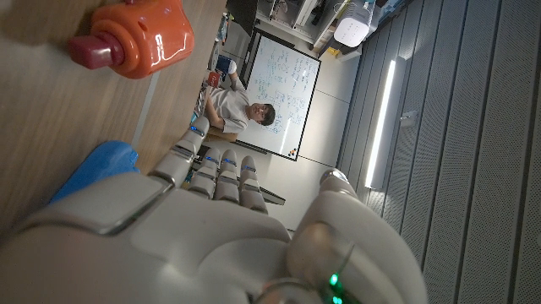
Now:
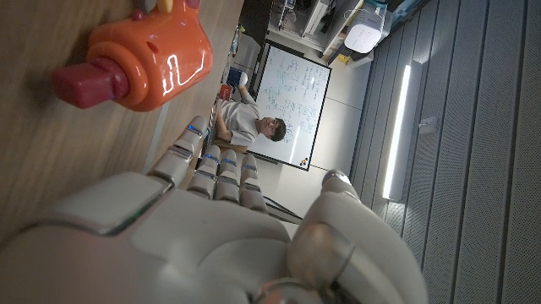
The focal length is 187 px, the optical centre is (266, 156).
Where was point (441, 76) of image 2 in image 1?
[422, 72]
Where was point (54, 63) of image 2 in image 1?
[66, 34]
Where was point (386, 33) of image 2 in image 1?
[374, 28]
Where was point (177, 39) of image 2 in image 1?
[163, 21]
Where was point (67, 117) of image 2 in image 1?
[74, 79]
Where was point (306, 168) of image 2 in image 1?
[294, 158]
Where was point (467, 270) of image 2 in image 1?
[435, 251]
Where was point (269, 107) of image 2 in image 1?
[259, 97]
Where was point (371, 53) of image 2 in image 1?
[359, 47]
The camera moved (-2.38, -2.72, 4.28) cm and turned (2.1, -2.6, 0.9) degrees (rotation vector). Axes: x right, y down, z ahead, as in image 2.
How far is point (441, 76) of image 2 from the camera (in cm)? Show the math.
In image 1: (422, 72)
Lens distortion: small, but non-square pixels can throw off triangulation
Depth by eye: about 151.9 cm
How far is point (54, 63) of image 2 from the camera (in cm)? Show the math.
In image 1: (66, 34)
Lens distortion: small, but non-square pixels can throw off triangulation
Depth by eye: about 10.3 cm
